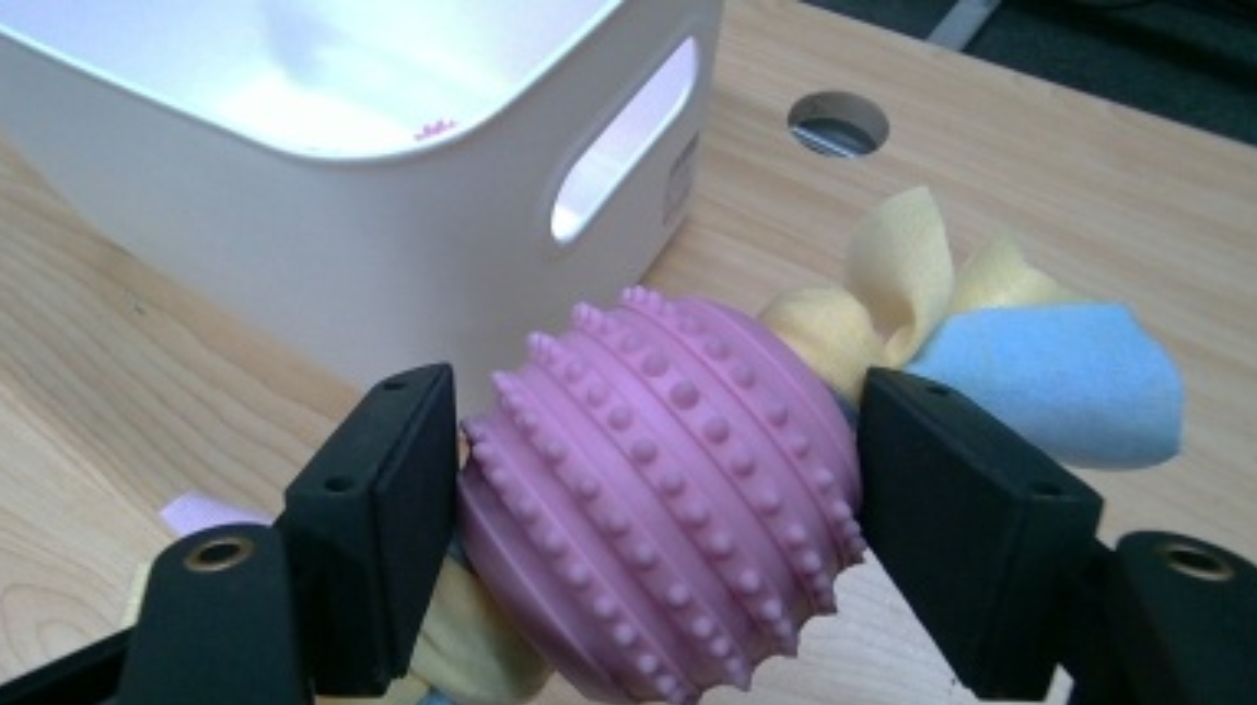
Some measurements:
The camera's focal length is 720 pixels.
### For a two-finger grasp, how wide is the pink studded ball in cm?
4.8 cm

